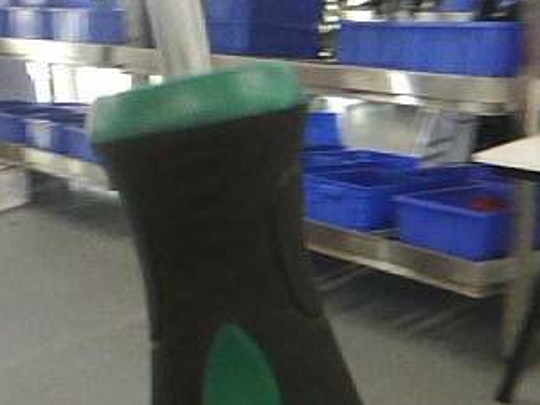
[request] How long would a straight line from the spot at (461, 378) to the spot at (515, 377) be?
A) 0.41 meters
B) 0.76 meters
C) 0.22 meters
[reply] C
[request] Give me the range from the camera to the spot at (461, 378).
A) 9.09 meters
B) 4.80 meters
C) 17.20 meters
D) 2.54 meters
[reply] D
[request] Please report the distance between the lens and the spot at (234, 342).
A) 0.10 meters
B) 0.15 meters
[reply] A
